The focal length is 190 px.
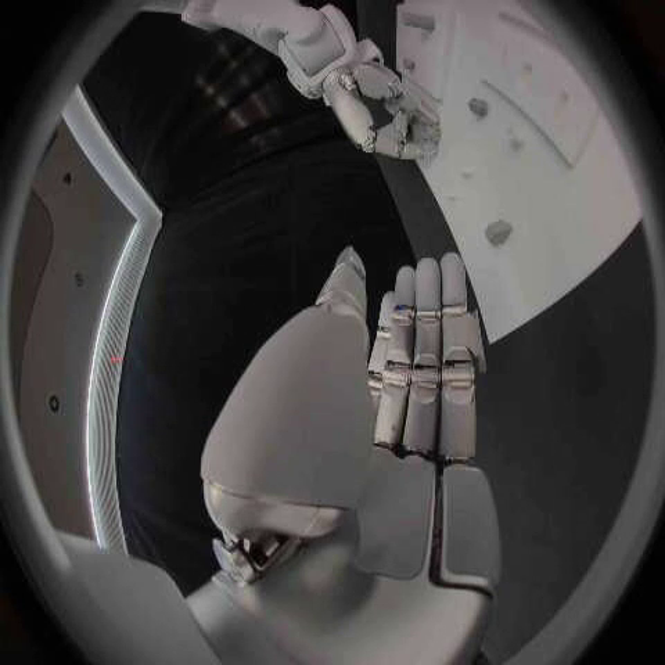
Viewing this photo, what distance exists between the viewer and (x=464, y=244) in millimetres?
214

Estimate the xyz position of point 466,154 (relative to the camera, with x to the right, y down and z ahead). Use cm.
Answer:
(15.6, -17.3, 15.6)

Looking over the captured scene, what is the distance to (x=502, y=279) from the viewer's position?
0.161m

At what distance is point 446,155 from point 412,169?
154 mm

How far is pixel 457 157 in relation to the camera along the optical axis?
0.562ft

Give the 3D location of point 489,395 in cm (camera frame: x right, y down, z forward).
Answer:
(21.5, 7.1, 20.8)

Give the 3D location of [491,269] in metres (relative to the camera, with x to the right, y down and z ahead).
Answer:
(0.183, -0.060, 0.175)

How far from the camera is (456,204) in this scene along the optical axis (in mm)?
209

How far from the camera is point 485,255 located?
0.179 meters

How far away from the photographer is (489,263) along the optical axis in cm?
17.5

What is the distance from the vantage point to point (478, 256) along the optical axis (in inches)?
7.58

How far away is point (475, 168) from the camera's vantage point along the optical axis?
150 mm

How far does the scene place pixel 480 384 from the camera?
22.8 centimetres
